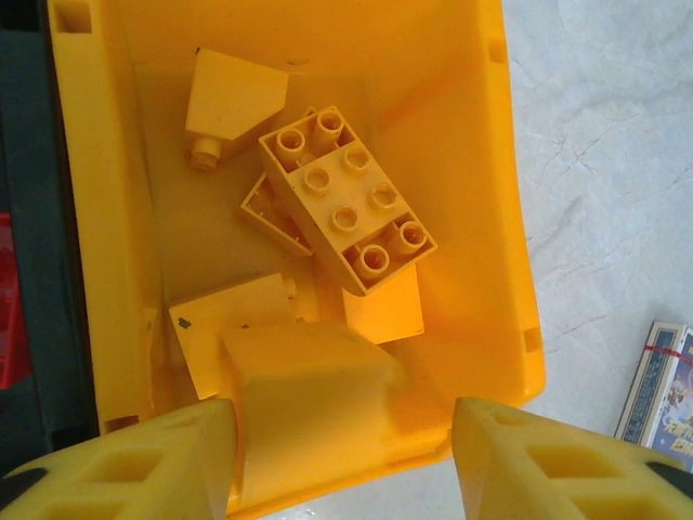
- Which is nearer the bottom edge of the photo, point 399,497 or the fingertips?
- point 399,497
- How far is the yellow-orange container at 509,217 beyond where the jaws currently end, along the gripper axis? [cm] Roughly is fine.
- 6 cm
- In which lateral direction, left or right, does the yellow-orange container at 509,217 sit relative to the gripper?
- right
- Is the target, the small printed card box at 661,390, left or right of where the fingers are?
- right
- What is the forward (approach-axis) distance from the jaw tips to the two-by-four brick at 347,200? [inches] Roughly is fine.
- 3 in
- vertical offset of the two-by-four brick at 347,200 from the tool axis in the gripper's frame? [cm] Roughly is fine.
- up: 3 cm
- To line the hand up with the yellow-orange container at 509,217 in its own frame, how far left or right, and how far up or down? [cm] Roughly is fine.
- right: 5 cm, then up: 3 cm
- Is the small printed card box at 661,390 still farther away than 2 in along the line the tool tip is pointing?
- yes
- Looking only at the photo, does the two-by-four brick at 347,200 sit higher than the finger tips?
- yes
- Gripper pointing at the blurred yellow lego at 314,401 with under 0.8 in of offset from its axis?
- yes
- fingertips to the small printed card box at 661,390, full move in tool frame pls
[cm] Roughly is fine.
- right: 18 cm, then down: 10 cm, then forward: 11 cm
